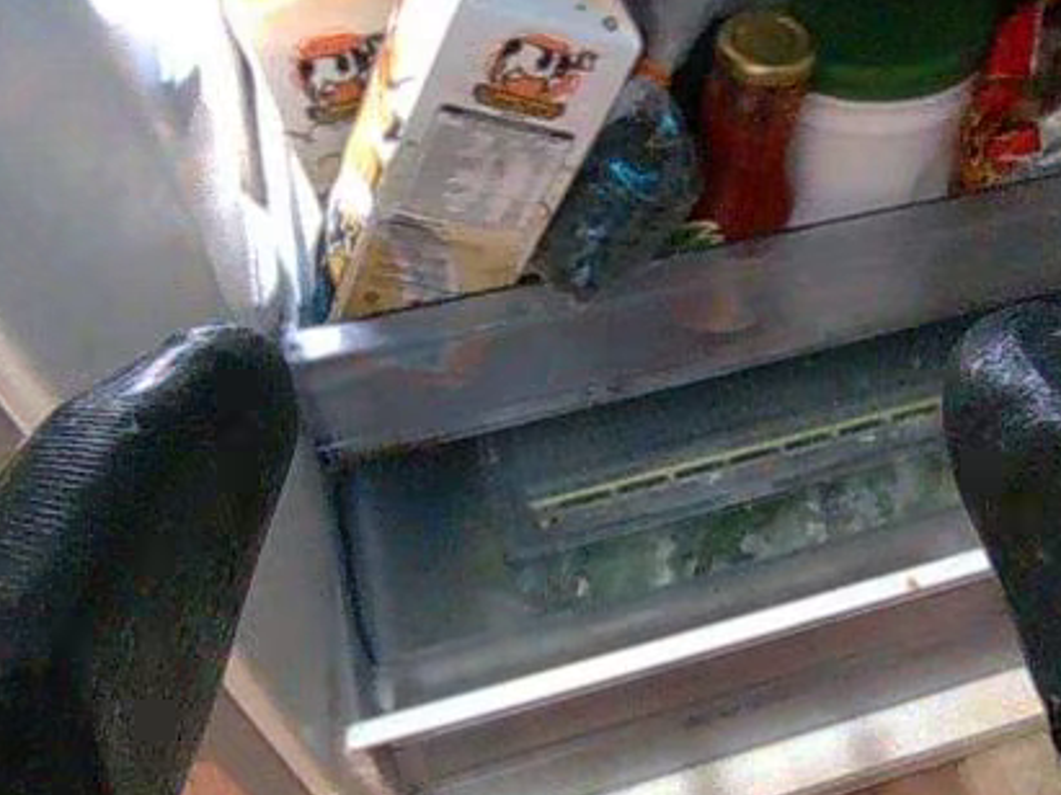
If you set the gold lid located at (x=767, y=50) next to the carton located at (x=509, y=50) on a table, which would be smaller? gold lid
Which direction, right or left, gets the crisper drawer located at (x=556, y=669) over to the gold lid located at (x=767, y=50)? right
Which direction in the image, down or up, should the crisper drawer located at (x=556, y=669) be moved toward the green lid located at (x=899, y=29)? up
